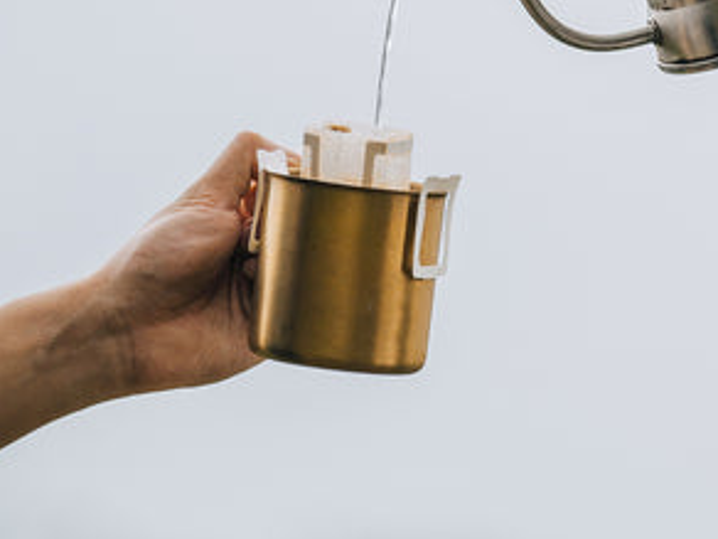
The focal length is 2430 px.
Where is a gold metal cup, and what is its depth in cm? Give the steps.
Position in the image: (347, 271)
Endpoints: (252, 345), (458, 183)
Size in pixels = √((458 − 252)² + (345 − 183)²) = 262 px
Actual size ≈ 13.9 cm
Distance = focal length × actual size ÷ size in pixels = 2430 × 13.9 ÷ 262 = 128.9 cm
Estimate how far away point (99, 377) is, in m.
1.527
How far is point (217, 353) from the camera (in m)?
1.541
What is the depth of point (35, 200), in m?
1.953
